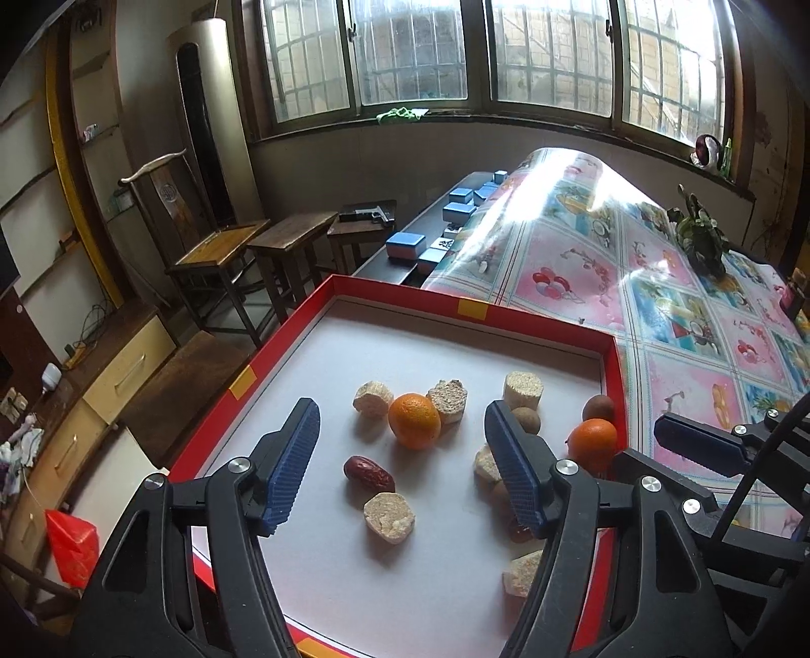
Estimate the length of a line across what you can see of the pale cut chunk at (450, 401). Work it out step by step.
Actual size ≈ 2.8 cm
Opposite edges: (439, 381), (461, 418)
Size in pixels = √((461 - 439)² + (418 - 381)²) = 43 px
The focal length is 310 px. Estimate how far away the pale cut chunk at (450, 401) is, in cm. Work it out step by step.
Depth = focal length · actual size / size in pixels = 310 · 2.8 / 43 = 20.2 cm
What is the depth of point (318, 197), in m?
1.574
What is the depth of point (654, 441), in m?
0.169
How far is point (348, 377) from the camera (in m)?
0.233
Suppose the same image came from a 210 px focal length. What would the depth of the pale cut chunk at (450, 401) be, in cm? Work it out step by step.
Depth = focal length · actual size / size in pixels = 210 · 2.8 / 43 = 13.7 cm
